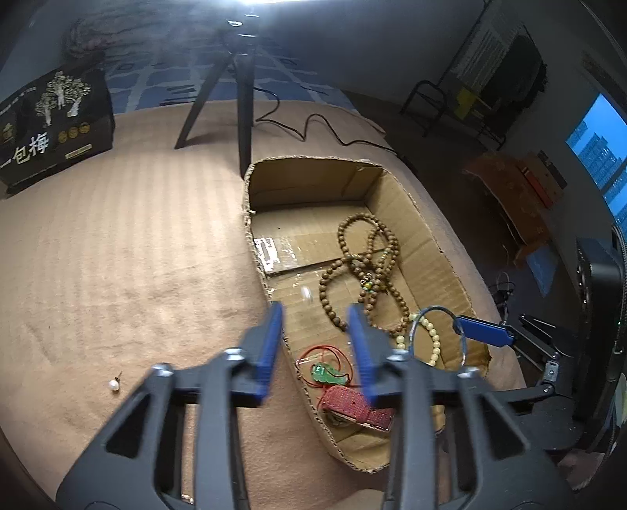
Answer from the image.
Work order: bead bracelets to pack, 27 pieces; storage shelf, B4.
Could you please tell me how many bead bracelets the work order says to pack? The work order says to pack 27 pieces.
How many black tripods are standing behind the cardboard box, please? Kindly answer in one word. One
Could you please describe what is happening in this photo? An open cardboard box holding beaded jewellery and a few small red and green items rests on a tan, striped surface. Dark gripper fingers with blue tips reach in from the bottom, and another gripper arm at the right is by a pale ring. A black tripod, a dark printed box and a window can be seen further back.
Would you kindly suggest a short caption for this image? Robot grippers sorting jewellery in a cardboard box
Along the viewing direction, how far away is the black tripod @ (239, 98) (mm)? 226 millimetres
